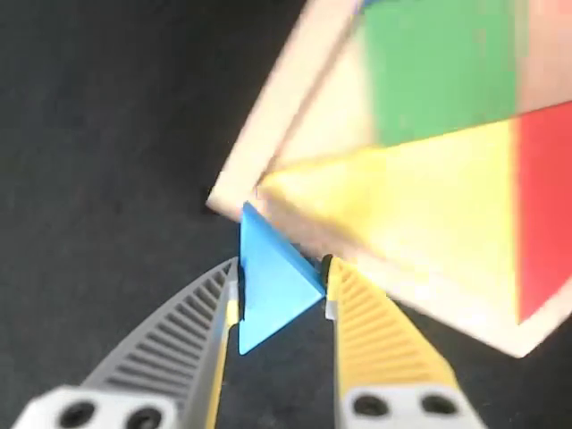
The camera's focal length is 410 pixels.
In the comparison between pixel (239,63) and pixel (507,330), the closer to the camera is pixel (239,63).
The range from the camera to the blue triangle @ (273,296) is 119 millimeters.
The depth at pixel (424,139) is 115 millimeters.
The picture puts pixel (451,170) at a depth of 117 millimeters.
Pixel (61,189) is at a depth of 128 millimeters.
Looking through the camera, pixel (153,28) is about 106 millimeters away.
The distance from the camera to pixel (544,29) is 103 millimeters.
